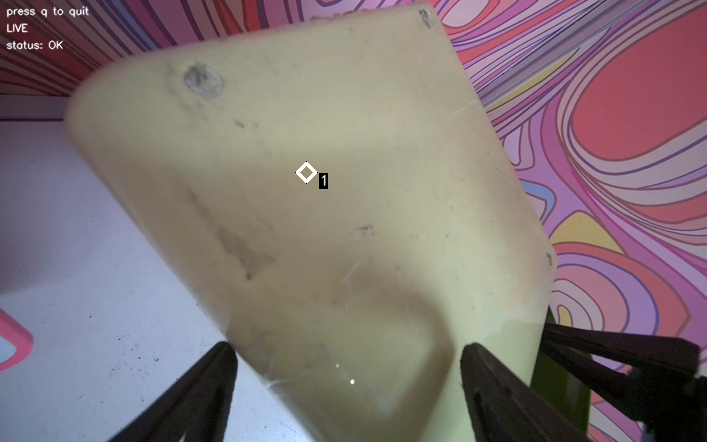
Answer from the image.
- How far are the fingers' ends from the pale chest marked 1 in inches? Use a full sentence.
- Right now, the pale chest marked 1 is 2.7 in from the gripper tips.
